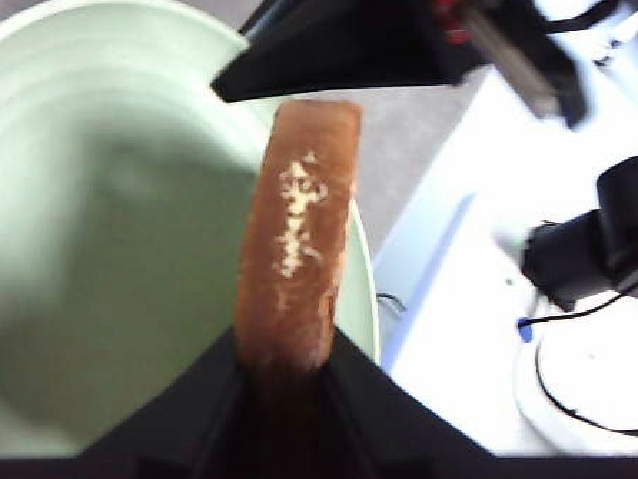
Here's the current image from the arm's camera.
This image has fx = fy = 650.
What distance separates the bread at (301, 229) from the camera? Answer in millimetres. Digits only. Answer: 99
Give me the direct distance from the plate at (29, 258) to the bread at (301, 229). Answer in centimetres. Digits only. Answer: 11.7
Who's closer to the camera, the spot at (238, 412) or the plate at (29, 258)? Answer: spot at (238, 412)
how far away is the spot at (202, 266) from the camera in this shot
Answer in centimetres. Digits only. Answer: 22.5
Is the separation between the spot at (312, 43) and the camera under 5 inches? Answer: No.
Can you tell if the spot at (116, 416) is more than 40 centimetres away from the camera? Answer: No.
